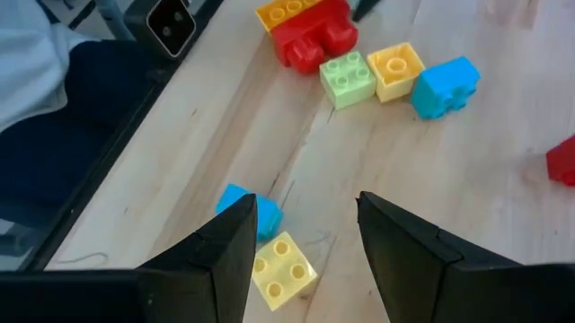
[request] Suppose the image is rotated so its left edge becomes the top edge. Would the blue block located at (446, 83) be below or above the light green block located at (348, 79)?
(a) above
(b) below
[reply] (b) below
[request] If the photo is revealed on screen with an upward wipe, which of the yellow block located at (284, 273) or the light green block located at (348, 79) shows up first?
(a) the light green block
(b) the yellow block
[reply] (b) the yellow block
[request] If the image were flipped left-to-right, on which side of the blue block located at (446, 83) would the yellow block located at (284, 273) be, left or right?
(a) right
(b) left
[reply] (a) right
